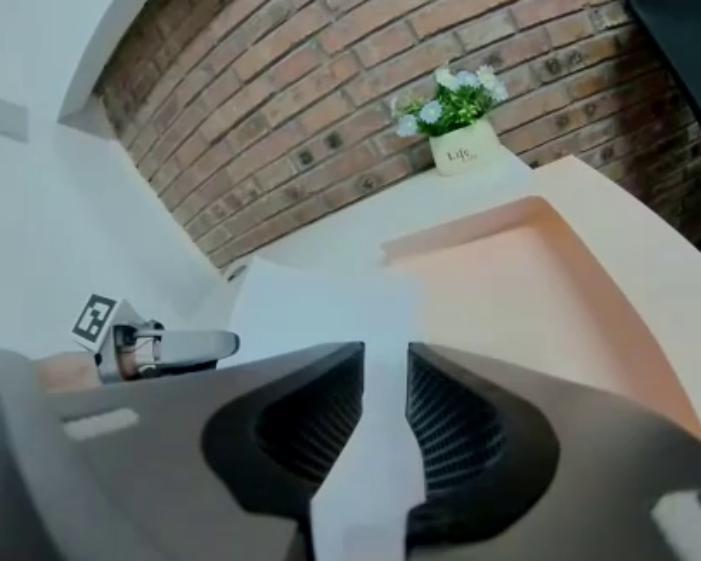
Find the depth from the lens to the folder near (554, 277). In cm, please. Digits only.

18.5

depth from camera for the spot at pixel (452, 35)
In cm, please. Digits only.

31.4

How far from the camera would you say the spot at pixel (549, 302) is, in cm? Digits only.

17.8

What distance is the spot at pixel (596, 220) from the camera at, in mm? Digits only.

128

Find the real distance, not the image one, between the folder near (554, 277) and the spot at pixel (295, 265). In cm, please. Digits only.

44.3

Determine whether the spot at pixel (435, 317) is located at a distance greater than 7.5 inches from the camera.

Yes.

